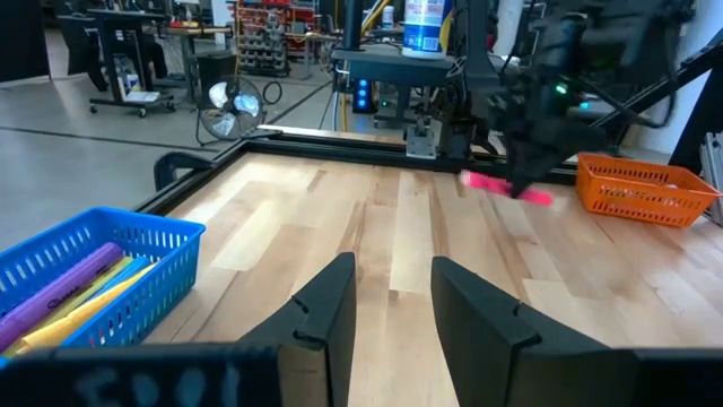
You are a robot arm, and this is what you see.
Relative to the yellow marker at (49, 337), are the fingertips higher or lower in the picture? In the picture, the fingertips appear higher than the yellow marker at (49, 337).
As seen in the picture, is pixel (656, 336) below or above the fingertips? Pixel (656, 336) appears below the fingertips in the picture.
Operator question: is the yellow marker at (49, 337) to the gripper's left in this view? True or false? true
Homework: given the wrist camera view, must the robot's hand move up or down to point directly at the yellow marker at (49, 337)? That's a move down.
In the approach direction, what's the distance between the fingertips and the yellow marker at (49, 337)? 9.1 centimetres.
